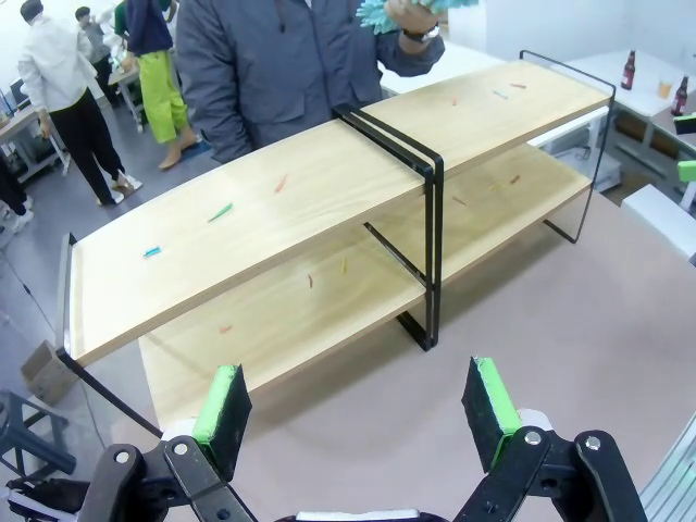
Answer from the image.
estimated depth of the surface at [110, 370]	1.492m.
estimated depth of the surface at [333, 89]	0.808m.
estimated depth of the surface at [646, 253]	0.695m.
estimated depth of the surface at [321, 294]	0.553m.
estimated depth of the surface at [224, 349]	0.513m.
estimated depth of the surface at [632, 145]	2.190m.
